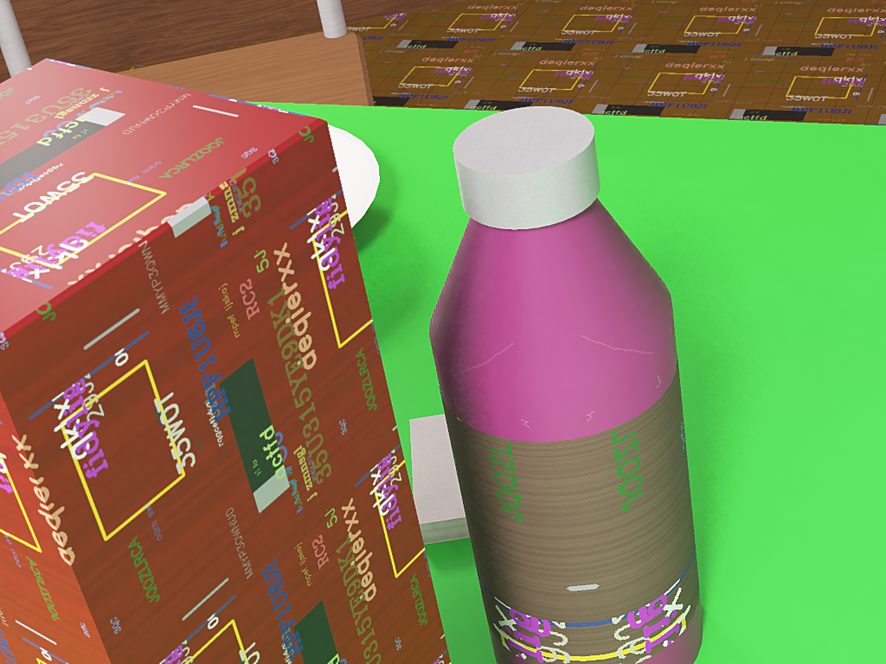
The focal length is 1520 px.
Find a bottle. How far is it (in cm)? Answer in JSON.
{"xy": [564, 407], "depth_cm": 32.6}
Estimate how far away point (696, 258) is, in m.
0.543
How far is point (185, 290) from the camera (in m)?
0.225
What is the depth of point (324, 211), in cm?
24.4
